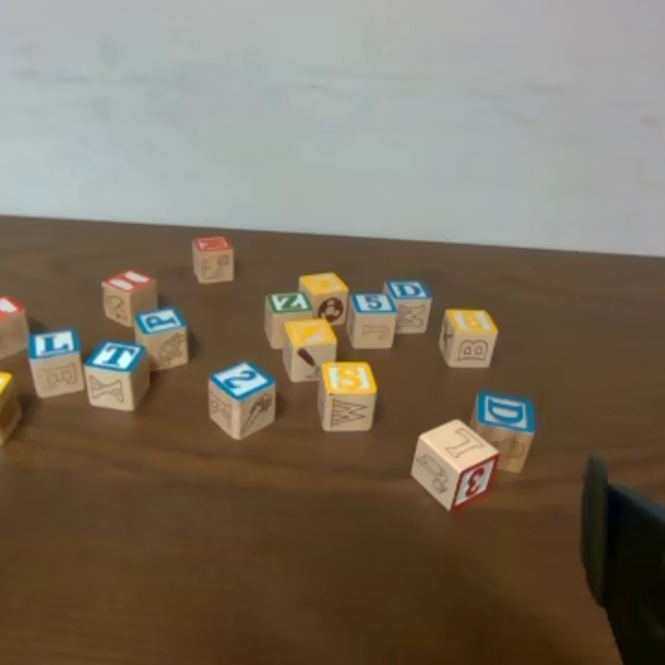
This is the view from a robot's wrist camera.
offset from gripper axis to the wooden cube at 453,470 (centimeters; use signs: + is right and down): +8.7, +11.7
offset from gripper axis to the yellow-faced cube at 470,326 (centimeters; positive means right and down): +12.9, +9.6
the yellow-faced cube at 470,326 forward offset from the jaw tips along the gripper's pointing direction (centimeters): 30.1
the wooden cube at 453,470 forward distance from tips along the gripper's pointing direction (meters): 0.173
